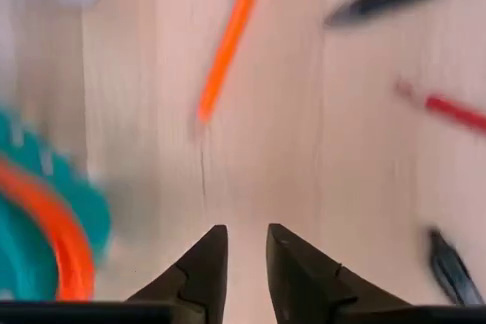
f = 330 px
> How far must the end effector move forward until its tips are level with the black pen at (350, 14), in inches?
3.3
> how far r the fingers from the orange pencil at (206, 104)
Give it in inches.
3.9
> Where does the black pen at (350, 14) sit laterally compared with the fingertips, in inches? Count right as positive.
+2.2
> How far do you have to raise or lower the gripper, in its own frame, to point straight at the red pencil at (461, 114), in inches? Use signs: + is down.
-1.3
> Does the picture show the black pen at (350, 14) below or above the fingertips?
Above.
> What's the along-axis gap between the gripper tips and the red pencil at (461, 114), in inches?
2.5
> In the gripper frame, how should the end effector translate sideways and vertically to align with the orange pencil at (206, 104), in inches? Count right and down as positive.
[-0.7, -1.4]
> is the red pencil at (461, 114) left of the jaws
Nope.
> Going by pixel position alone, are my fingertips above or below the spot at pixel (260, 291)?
Above.
